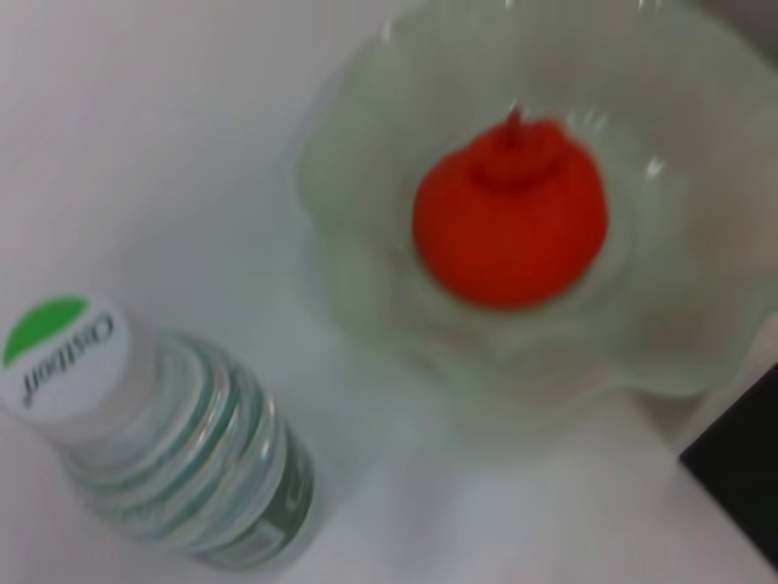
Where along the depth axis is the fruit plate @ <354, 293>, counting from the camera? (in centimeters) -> Somewhere near 30.8 centimeters.
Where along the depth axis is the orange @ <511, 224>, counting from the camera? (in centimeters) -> Somewhere near 31.0 centimeters.
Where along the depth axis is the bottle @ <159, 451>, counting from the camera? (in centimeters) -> Somewhere near 19.2 centimeters.
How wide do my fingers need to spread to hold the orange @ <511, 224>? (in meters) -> It's about 0.086 meters across.
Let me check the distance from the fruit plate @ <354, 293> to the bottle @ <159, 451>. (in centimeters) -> It's about 13.1 centimeters.
